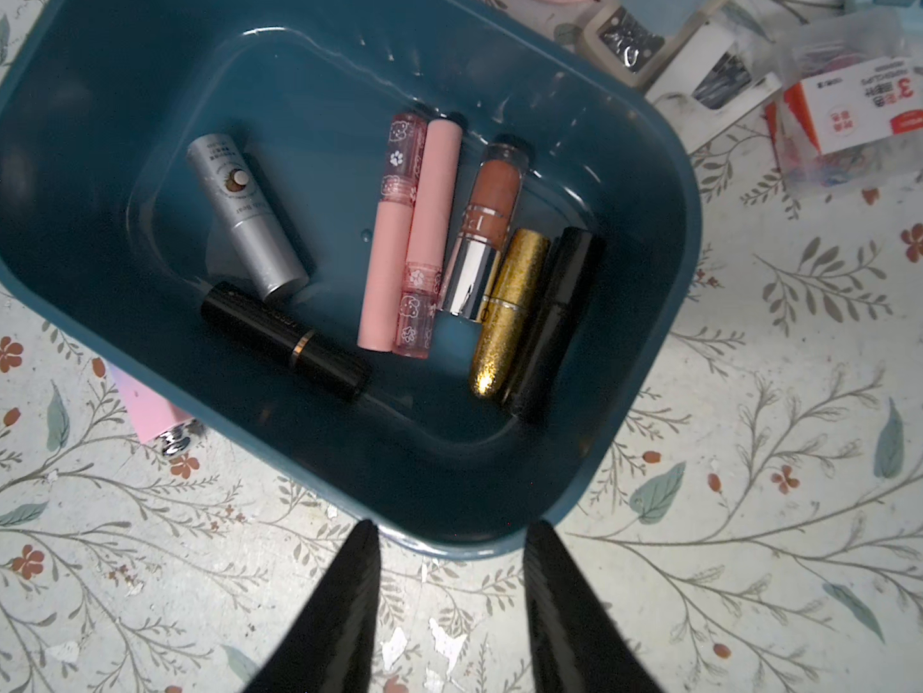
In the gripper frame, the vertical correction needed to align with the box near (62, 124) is 70 mm up.
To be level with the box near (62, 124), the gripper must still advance 120 mm.
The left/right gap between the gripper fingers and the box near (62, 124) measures 162 mm left.
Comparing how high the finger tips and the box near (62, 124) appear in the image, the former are lower.
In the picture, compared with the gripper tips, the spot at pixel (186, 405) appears higher.
